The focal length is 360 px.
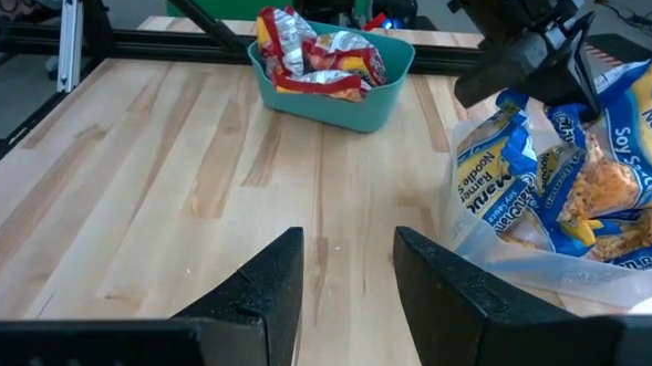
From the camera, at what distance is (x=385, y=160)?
0.439 metres

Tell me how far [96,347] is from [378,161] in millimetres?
414

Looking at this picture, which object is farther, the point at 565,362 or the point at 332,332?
the point at 332,332

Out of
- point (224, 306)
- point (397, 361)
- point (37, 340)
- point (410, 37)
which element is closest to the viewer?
point (37, 340)

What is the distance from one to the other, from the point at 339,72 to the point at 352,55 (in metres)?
0.052

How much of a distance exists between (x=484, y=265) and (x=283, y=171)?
0.230m

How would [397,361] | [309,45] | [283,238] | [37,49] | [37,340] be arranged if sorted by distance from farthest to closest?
[37,49] > [309,45] > [397,361] > [283,238] > [37,340]

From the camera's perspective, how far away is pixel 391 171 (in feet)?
1.399

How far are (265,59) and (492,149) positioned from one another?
1.014 feet

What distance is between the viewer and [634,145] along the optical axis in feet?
0.872

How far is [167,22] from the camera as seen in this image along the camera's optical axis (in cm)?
70.5

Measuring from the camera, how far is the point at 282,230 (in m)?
0.357

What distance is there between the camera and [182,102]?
1.681 feet

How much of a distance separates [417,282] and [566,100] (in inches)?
10.87

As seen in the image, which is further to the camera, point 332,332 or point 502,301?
point 332,332

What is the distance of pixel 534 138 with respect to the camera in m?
0.368

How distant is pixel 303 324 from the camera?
11.38 inches

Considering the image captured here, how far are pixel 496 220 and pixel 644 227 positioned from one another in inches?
4.50

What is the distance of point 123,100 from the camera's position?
51.0 cm

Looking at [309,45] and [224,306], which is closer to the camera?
[224,306]

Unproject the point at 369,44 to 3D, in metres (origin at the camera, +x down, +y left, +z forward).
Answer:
(-0.168, -0.052, 0.439)

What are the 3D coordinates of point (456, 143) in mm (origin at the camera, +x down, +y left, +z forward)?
(-39, -126, 349)

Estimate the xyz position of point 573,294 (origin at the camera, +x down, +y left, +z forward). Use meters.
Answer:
(0.098, -0.219, 0.316)
